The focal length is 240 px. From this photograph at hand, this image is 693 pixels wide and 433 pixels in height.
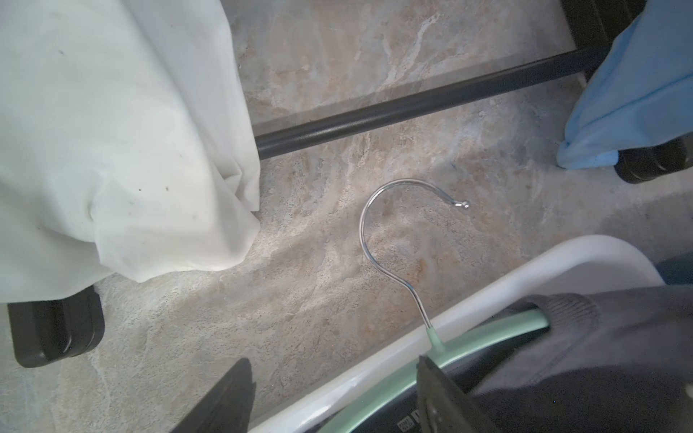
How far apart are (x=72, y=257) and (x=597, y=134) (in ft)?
1.371

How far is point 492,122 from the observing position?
240 mm

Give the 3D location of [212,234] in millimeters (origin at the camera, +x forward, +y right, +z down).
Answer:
(180, -92, 5)

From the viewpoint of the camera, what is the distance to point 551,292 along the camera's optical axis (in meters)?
0.131

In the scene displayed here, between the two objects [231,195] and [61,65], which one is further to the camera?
[231,195]

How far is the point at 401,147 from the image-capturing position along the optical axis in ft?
0.770

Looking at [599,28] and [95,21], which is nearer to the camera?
[95,21]

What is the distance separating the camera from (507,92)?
0.222 m

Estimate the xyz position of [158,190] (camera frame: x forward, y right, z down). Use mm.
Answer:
(163, -120, -23)

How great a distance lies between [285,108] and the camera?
23.4 cm

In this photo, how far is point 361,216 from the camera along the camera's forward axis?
229 mm

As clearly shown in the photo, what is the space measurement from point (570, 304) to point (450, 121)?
0.180m

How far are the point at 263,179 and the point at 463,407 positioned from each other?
0.690ft

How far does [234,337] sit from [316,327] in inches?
2.88

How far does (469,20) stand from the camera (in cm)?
24.6

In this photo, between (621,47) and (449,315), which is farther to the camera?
(621,47)

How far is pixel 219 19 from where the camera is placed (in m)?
0.143
